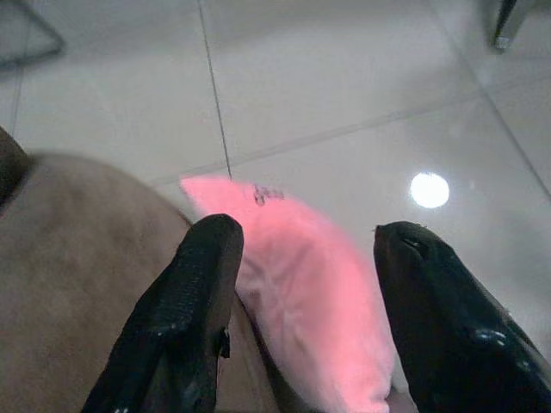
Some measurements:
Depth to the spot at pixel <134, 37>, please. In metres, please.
about 0.915 m
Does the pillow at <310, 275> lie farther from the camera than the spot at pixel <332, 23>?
no
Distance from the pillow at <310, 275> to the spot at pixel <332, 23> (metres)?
about 0.724 m
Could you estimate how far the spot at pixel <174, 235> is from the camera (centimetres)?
about 30.2 cm
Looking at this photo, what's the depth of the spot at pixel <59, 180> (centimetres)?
about 33.2 cm
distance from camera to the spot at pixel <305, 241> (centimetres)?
about 32.1 cm
